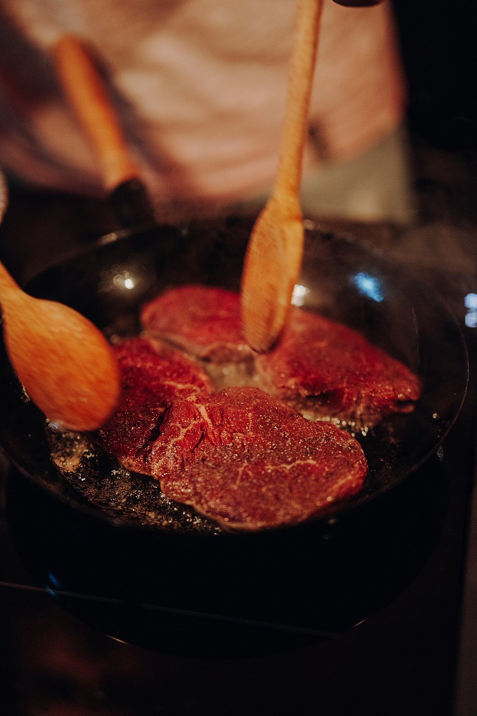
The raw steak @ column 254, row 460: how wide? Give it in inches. 3.2 in, roughly.
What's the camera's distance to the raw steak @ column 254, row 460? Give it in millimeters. 385 mm, roughly.
